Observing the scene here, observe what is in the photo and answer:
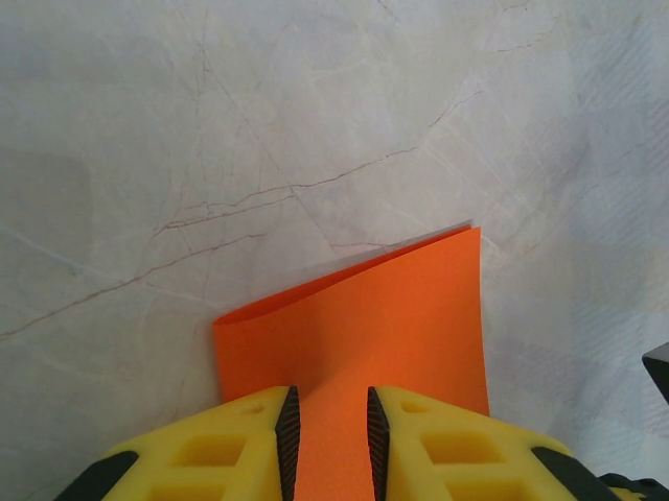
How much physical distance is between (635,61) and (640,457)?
0.265m

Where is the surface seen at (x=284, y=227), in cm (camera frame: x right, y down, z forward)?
(-1.0, -0.6, 9.1)

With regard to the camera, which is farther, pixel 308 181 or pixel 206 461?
pixel 308 181

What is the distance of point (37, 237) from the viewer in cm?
6.3

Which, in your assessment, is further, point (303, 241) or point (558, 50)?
point (558, 50)

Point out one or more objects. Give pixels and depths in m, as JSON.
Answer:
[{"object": "orange paper", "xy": [387, 324], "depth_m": 0.113}]

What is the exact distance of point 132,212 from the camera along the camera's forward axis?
72 millimetres

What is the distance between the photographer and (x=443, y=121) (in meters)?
0.123

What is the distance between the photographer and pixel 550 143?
168mm

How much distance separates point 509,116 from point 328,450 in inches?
4.97

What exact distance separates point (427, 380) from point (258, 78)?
98mm

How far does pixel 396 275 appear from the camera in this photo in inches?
4.50

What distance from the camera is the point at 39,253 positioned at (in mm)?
63

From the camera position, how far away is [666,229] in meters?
0.290

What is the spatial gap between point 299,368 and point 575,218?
0.521ft

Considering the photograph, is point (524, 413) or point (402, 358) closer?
point (402, 358)

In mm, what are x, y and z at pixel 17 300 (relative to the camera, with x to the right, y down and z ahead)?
(-48, 7, 62)

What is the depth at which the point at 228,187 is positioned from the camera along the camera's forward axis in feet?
0.270
